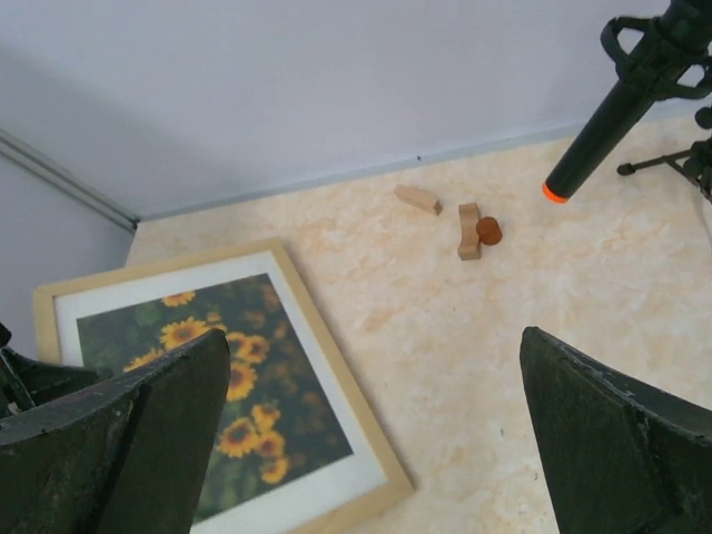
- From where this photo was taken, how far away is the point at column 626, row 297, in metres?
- 0.532 m from the camera.
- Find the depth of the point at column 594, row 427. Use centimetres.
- I'd estimate 9.3 cm.
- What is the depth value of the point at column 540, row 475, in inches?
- Approximately 19.5 in.
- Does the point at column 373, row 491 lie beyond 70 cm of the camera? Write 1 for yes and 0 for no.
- 0
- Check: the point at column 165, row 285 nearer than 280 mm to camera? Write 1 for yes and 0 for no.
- 0
